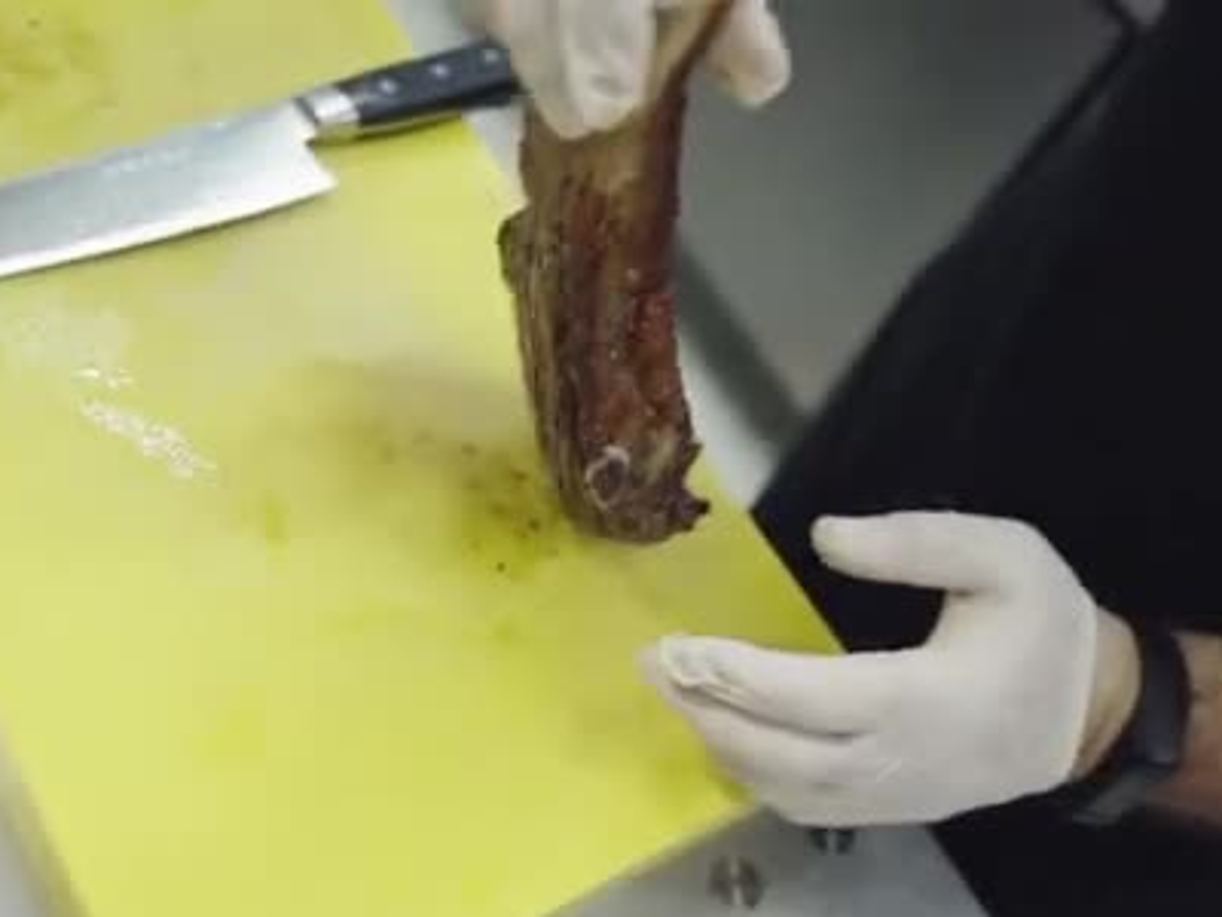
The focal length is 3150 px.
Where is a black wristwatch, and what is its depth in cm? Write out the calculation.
Location: (1141, 735)
Edge pixels: (1101, 823), (1180, 646)
Size in pixels = √((1180 - 1101)² + (823 - 646)²) = 194 px
True size ≈ 7.3 cm
Depth = focal length × true size / size in pixels = 3150 × 7.3 / 194 = 118.5 cm
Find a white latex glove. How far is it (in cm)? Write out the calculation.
Location: (914, 698)
Edge pixels: (707, 741), (1122, 631)
Size in pixels = √((1122 - 707)² + (741 - 631)²) = 429 px
True size ≈ 15.8 cm
Depth = focal length × true size / size in pixels = 3150 × 15.8 / 429 = 116.0 cm
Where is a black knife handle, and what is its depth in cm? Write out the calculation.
Location: (413, 93)
Edge pixels: (307, 111), (511, 71)
Size in pixels = √((511 - 307)² + (111 - 71)²) = 208 px
True size ≈ 8.9 cm
Depth = focal length × true size / size in pixels = 3150 × 8.9 / 208 = 134.8 cm
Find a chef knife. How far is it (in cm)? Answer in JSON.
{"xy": [126, 191], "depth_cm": 129.1}
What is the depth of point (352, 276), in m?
1.31
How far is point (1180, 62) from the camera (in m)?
1.28
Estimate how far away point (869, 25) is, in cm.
148.1
